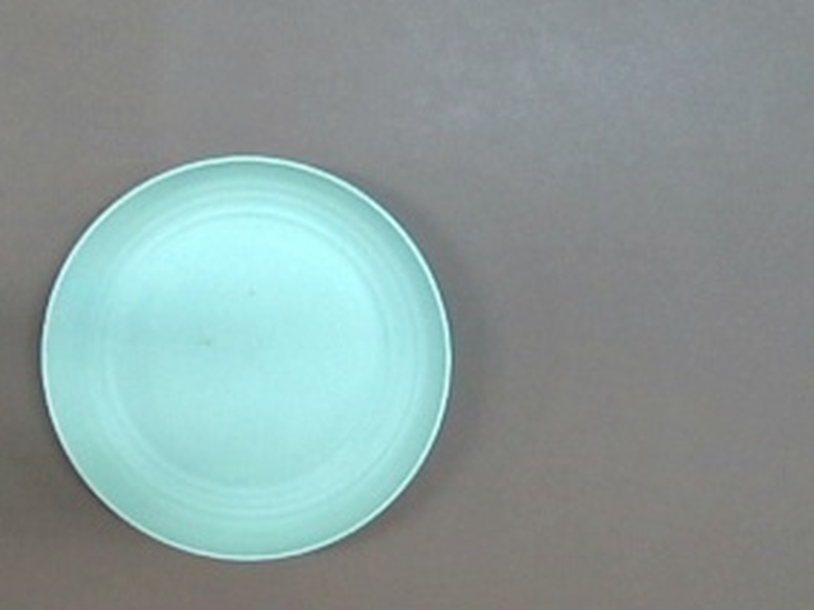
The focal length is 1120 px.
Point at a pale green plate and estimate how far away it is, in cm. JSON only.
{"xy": [243, 332], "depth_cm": 62.5}
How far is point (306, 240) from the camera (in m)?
0.62
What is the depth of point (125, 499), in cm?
62.5
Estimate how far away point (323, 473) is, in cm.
63.0
